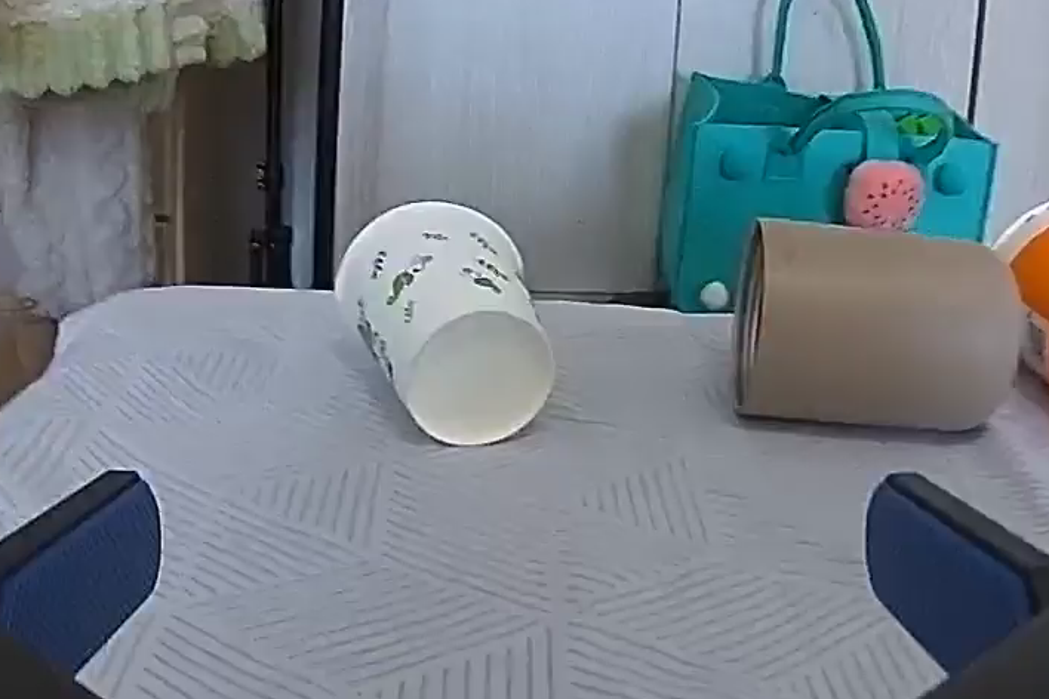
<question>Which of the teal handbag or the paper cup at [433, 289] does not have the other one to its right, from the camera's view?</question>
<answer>the teal handbag</answer>
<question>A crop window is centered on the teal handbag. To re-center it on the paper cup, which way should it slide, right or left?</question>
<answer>left</answer>
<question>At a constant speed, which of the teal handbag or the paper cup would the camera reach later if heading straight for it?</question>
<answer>the teal handbag</answer>
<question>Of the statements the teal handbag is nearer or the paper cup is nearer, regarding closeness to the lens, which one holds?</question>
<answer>the paper cup is nearer</answer>
